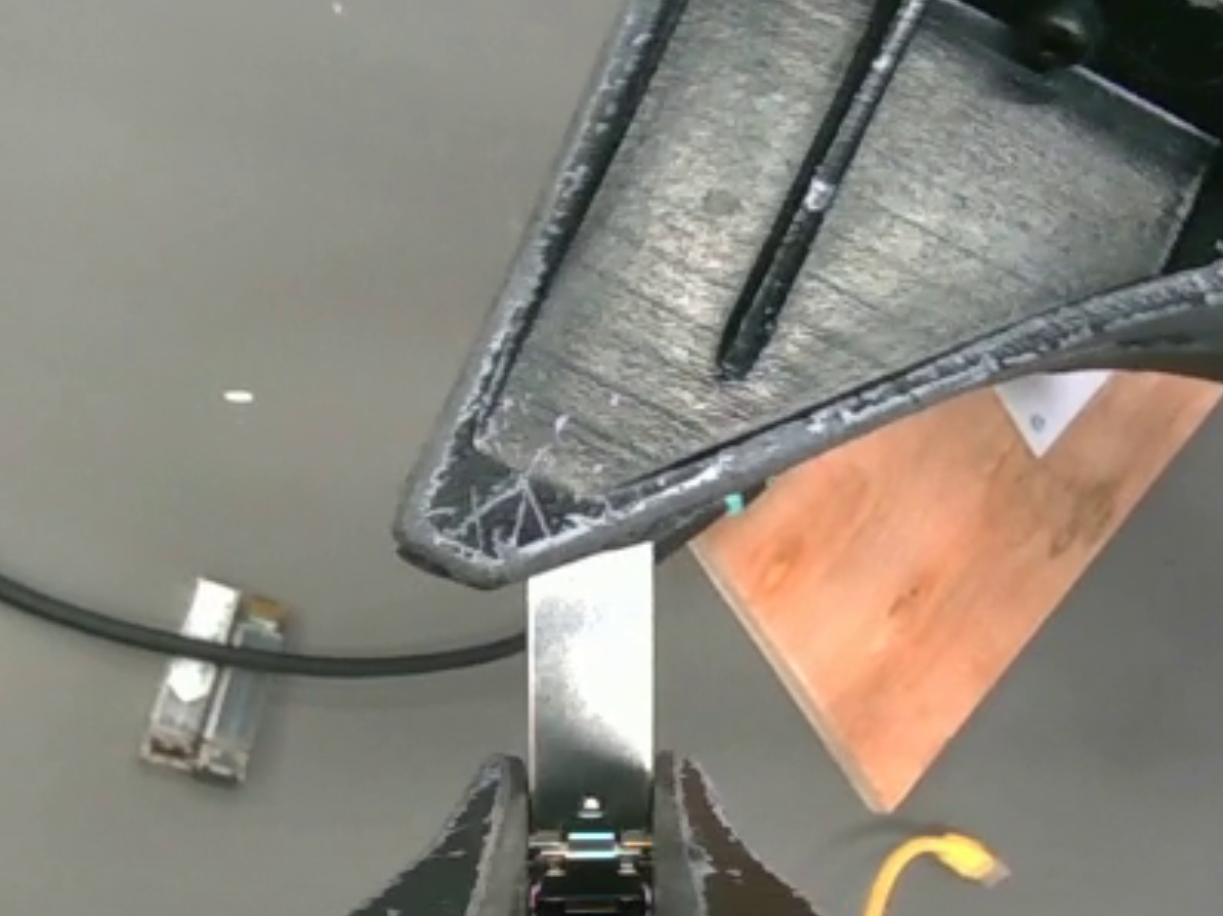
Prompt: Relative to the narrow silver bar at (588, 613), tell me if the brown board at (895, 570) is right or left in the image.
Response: Right

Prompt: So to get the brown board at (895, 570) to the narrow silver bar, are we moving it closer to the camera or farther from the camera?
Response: Closer

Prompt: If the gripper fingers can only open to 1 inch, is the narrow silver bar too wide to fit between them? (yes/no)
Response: No

